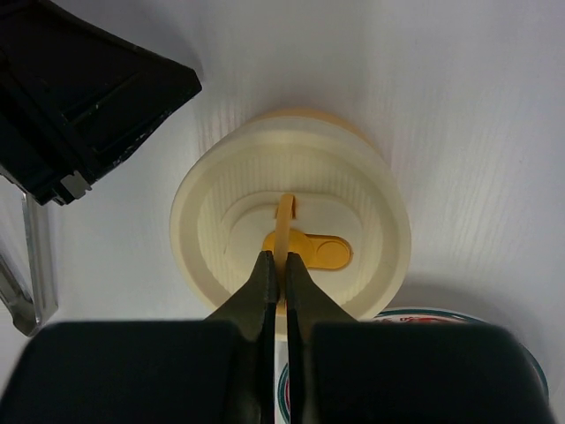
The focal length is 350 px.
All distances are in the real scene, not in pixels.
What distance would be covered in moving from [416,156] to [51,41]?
186 mm

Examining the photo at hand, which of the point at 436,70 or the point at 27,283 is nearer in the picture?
the point at 436,70

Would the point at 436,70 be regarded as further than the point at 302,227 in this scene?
Yes

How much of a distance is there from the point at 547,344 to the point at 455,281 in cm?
9.3

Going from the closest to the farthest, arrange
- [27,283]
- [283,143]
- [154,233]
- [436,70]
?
1. [283,143]
2. [436,70]
3. [154,233]
4. [27,283]

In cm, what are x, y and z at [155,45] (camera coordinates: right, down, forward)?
(-7.4, -9.6, 19.4)

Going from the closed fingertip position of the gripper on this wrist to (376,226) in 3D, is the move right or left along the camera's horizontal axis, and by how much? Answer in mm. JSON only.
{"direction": "right", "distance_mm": 42}

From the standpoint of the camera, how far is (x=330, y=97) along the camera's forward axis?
7.70 inches

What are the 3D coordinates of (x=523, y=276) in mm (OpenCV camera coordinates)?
(160, 41, 231)

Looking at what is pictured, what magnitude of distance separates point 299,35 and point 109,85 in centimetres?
9.9

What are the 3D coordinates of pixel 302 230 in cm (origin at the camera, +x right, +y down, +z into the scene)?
(0.7, 0.7, 15.8)

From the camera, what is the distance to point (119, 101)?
6.17 inches

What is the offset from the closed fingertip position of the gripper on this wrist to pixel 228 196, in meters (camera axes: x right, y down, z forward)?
(-0.025, -0.028, 0.012)

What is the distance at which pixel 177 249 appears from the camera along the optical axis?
174 millimetres

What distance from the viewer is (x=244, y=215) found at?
160 millimetres

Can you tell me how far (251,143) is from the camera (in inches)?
5.79

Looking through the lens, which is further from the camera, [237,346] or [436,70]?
[436,70]

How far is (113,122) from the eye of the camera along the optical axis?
0.156 metres

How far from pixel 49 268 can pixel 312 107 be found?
24.6 cm

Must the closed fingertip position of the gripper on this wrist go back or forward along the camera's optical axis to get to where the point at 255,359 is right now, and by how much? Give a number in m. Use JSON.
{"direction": "back", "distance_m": 0.101}

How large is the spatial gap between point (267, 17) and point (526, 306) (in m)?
0.254

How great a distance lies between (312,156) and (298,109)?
66mm

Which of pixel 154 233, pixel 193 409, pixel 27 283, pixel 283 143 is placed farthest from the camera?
pixel 27 283

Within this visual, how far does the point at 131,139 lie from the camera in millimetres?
162

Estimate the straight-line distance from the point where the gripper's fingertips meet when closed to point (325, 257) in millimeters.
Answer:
22

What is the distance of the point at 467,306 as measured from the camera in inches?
9.74

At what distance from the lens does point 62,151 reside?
0.132m
